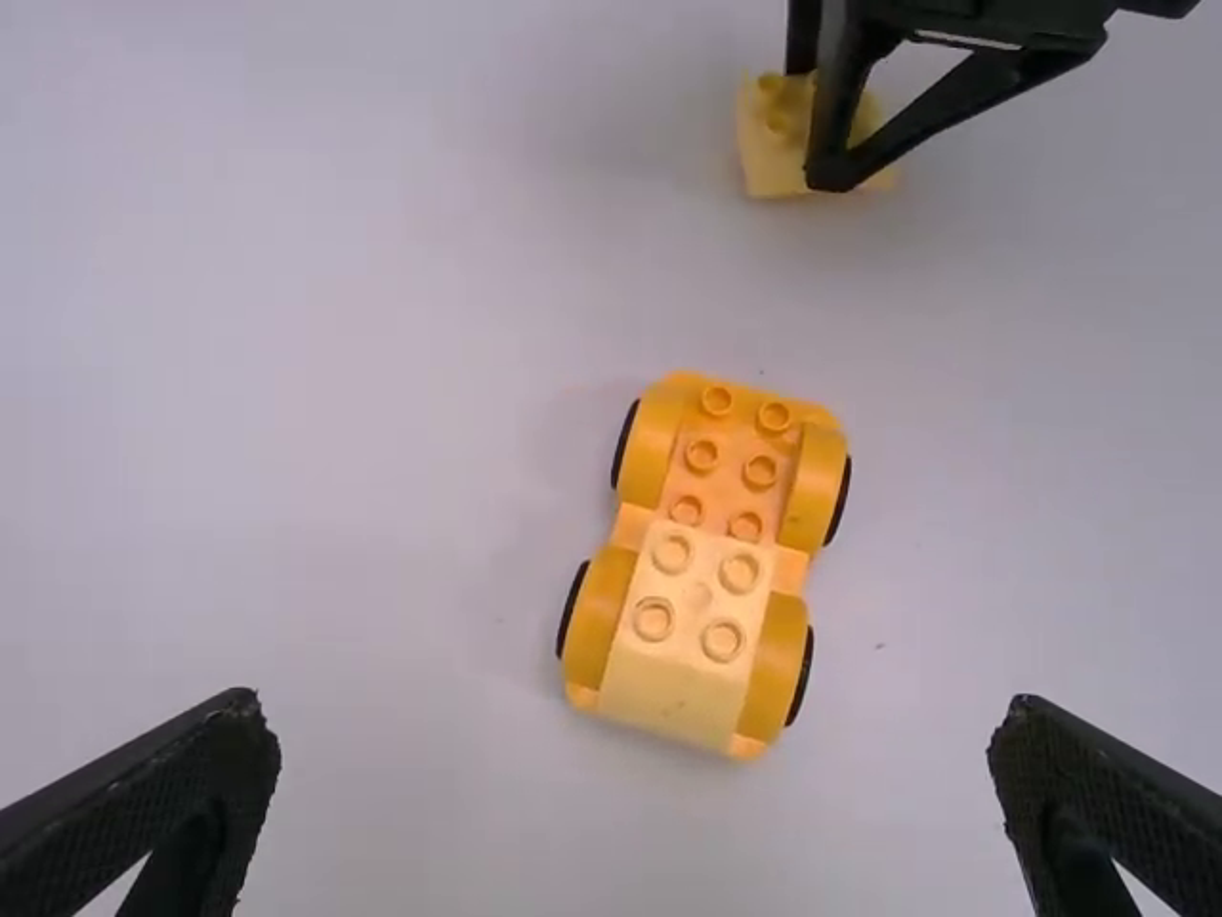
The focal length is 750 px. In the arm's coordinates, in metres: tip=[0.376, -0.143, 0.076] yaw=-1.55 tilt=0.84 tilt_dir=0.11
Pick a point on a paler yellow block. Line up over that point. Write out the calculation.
Paler yellow block: at (684, 640)
Going straight down, the gripper lands at: (669, 749)
Error right in the image ≈ 0.005 m
Error up in the image ≈ 0.023 m
Image right, in the arm's axes = (cos(yaw), sin(yaw)) = (cos(-1.55), sin(-1.55)) = (0.021, -1.000)
Image up, in the arm's axes = (-sin(yaw), cos(yaw)) = (1.000, 0.021)
Move = error right * image right + error up * image up = 0.005 * (0.021, -1.000) + 0.023 * (1.000, 0.021) = (0.023, -0.005) m
Goal = tip + move = (0.376, -0.143) + (0.023, -0.005) = (0.399, -0.148) m
Length of the move = sqrt(0.023^2 + (-0.005)^2) = 0.024 m
Lined up to begin with (within 0.02 m)? 0.024 >= 0.02, so no
